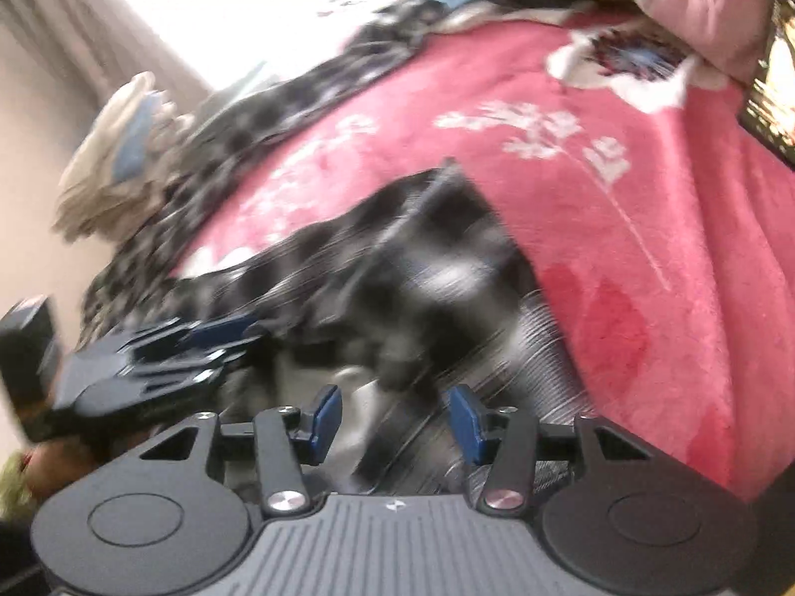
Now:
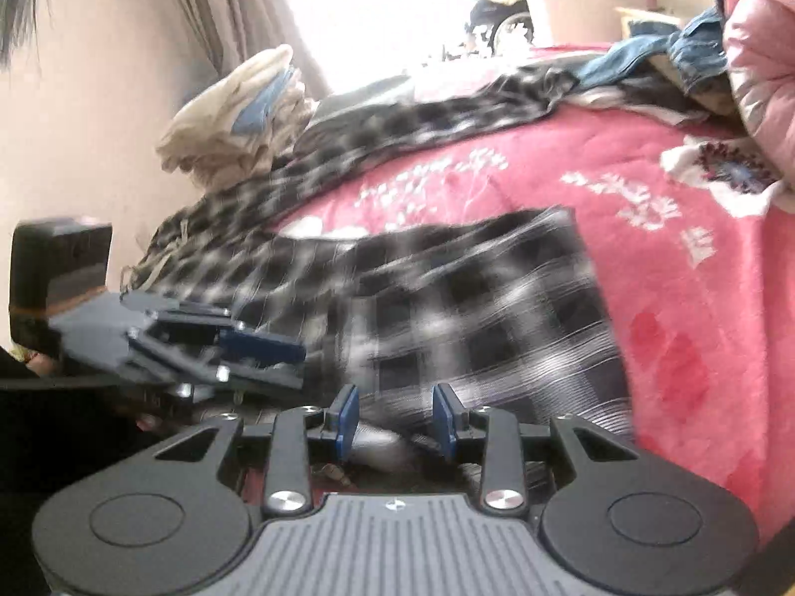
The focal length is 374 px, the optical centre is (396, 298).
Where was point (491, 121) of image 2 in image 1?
[357, 80]
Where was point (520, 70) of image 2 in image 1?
[378, 14]
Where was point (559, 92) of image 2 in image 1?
[422, 25]
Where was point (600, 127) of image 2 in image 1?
[473, 50]
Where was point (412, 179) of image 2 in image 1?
[285, 175]
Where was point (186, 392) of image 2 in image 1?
hidden
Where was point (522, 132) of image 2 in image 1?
[390, 83]
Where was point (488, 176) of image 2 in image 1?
[359, 146]
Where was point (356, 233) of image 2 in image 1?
[243, 256]
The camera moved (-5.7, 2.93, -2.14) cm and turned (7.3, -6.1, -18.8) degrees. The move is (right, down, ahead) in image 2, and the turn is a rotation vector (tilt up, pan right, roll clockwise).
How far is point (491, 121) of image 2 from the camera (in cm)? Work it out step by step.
Match in image 1: (357, 80)
Lens distortion: too large to triangulate
Estimated depth ≈ 48.5 cm
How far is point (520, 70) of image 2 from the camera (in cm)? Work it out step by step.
Match in image 1: (378, 14)
Lens distortion: too large to triangulate
Estimated depth ≈ 53.6 cm
